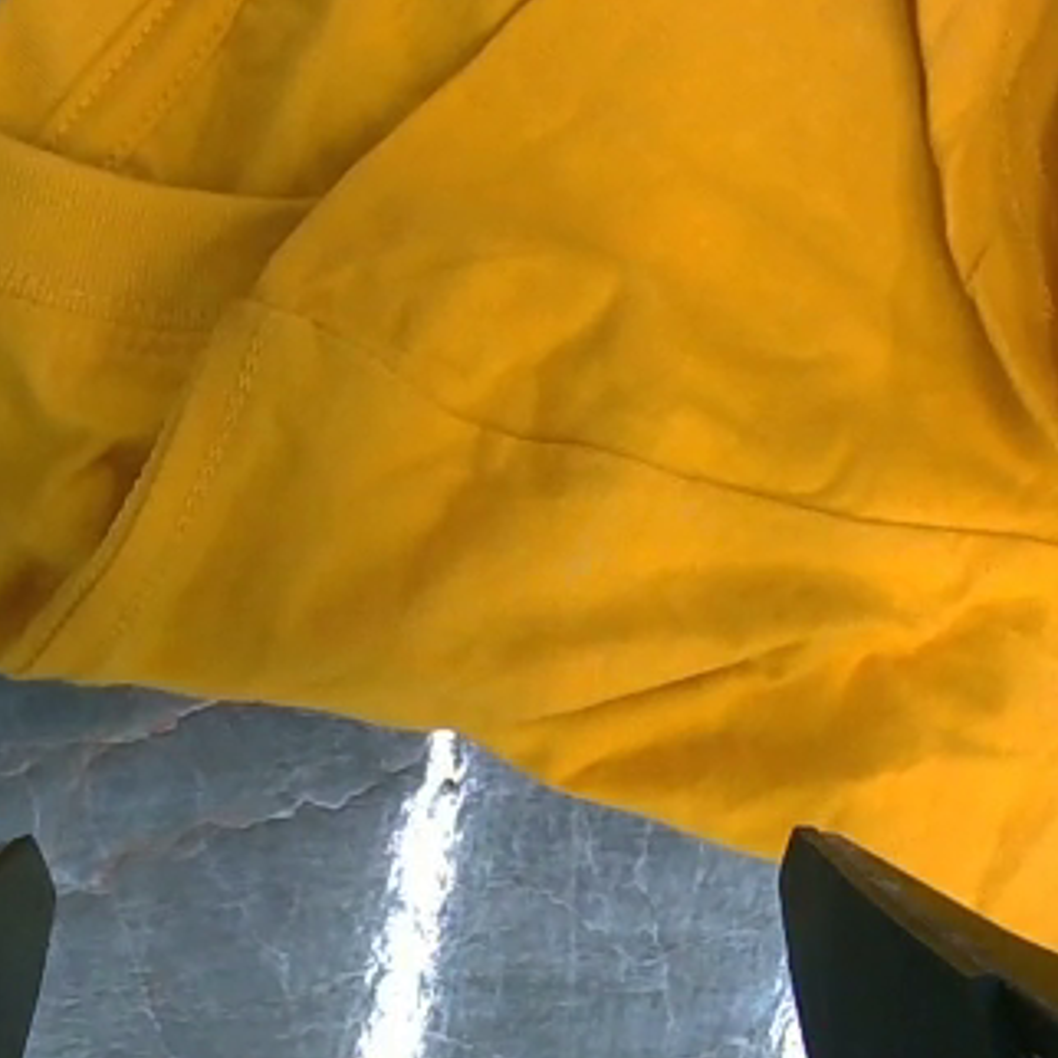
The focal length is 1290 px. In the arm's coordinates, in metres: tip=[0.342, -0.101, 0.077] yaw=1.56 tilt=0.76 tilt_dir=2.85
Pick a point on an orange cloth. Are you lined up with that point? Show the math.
Orange cloth: pixel (849, 376)
Going straight down, the gripper lands at: (312, 766)
Error right in the image ≈ 0.090 m
Error up in the image ≈ 0.063 m
Image right, in the arm's axes = (cos(yaw), sin(yaw)) = (cos(1.56), sin(1.56)) = (0.011, 1.000)
Image up, in the arm's axes = (-sin(yaw), cos(yaw)) = (-1.000, 0.011)
Move = error right × image right + error up × image up = 0.090 × (0.011, 1.000) + 0.063 × (-1.000, 0.011) = (-0.062, 0.091) m
New position = tip + move = (0.342, -0.101) + (-0.062, 0.091) = (0.280, -0.010) m
Distance to move = √((-0.062)² + 0.091²) = 0.110 m
Lined up (within 0.02 m)? 0.110 ≥ 0.02, so no
